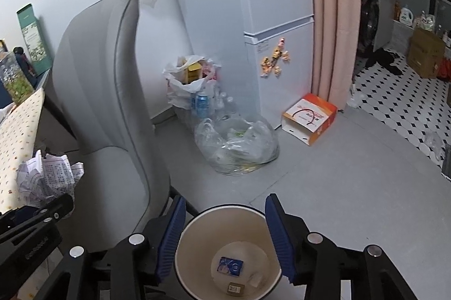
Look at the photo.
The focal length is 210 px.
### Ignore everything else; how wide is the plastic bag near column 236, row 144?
13.7 in

